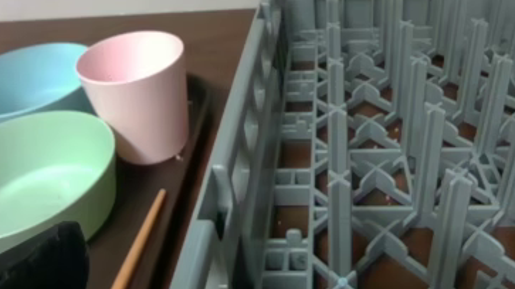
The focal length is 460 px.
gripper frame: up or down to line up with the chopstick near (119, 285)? down
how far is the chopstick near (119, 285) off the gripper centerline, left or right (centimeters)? 10.5 left
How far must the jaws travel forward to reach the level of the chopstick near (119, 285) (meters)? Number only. 0.119
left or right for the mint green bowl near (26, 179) left
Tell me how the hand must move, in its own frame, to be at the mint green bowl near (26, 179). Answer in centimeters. 20.5 left, 12.6 down, 20.6 forward
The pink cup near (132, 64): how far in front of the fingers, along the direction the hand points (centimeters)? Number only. 26.4
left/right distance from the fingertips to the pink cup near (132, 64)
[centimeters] 13.6 left
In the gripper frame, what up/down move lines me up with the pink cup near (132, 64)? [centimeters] 5.8 down
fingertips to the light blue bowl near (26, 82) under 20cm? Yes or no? no
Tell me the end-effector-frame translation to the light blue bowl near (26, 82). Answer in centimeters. 26.1 left, 9.7 down, 31.8 forward
